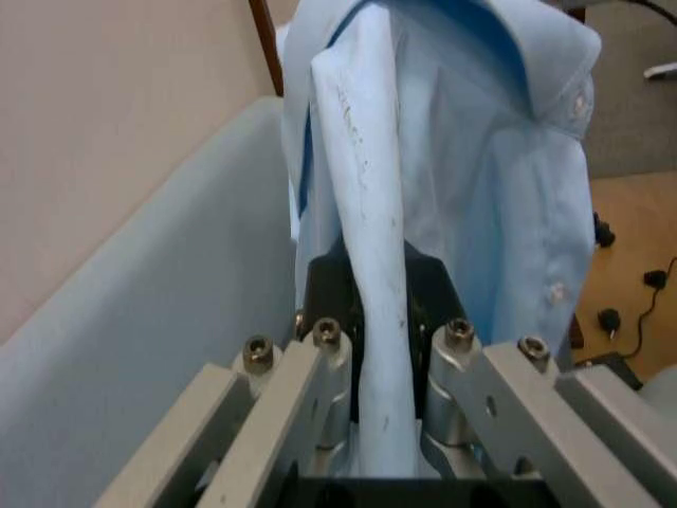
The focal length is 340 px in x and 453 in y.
Is point (105, 458) farther from the camera than point (136, 202), or is it the other way around?
point (136, 202)
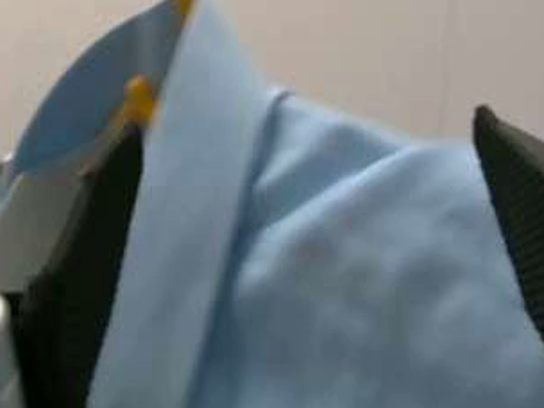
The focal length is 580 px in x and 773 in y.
Is point (518, 0) farther from the camera than point (51, 67), or is it the other way around?
point (51, 67)
